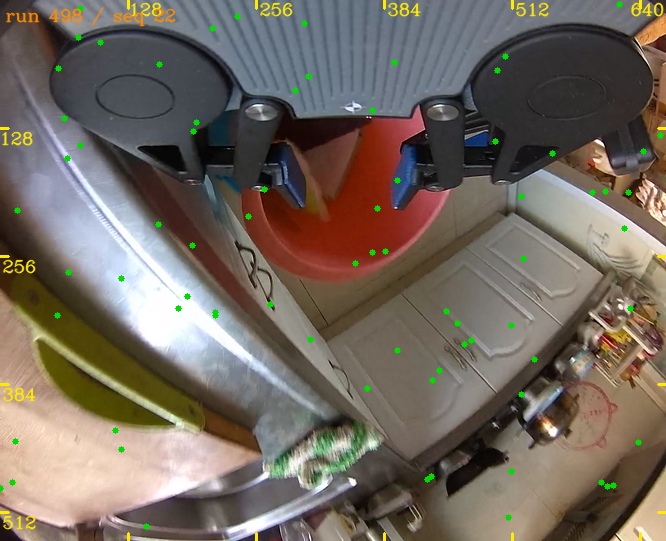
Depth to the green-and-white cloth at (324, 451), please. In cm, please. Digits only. 26.4
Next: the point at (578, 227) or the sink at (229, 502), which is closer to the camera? sink at (229, 502)
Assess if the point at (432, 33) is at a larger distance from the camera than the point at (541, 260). No
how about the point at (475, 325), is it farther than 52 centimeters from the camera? Yes
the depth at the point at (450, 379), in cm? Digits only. 99.2
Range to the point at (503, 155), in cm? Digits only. 7.0
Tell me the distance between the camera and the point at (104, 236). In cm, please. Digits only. 8.4
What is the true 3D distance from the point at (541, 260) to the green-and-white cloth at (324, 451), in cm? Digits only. 135.4
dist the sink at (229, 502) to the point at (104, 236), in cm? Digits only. 58.8
